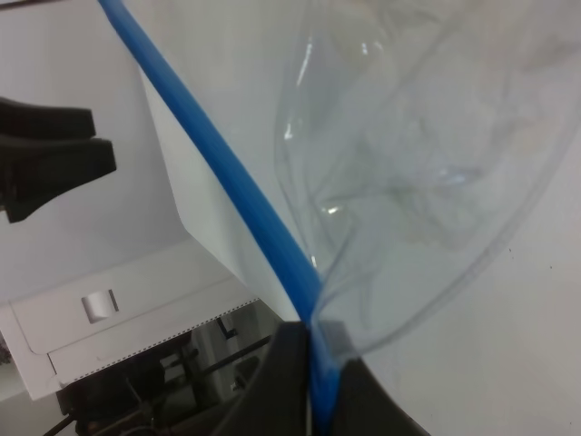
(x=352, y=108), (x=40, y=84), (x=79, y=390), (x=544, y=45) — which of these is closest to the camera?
(x=544, y=45)

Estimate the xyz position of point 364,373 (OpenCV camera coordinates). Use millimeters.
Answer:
(13, 26, 93)

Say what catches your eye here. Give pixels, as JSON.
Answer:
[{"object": "strip", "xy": [221, 162]}]

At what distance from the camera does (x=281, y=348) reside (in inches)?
4.01

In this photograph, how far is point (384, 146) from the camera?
29.4cm

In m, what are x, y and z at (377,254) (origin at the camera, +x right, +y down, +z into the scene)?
(0.054, 0.020, 0.334)

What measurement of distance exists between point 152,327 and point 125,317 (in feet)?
0.24

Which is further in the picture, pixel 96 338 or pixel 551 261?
pixel 96 338

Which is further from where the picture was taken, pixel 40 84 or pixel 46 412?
pixel 46 412

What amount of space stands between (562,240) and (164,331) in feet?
3.90

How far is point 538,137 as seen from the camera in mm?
209

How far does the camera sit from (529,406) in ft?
0.85

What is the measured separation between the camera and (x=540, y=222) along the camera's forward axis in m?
0.22

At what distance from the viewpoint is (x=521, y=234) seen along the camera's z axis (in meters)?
0.23

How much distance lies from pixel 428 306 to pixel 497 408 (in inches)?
2.40

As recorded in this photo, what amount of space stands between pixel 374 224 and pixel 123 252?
2.406 ft

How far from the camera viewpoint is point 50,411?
2537mm

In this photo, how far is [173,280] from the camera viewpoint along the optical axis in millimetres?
1232
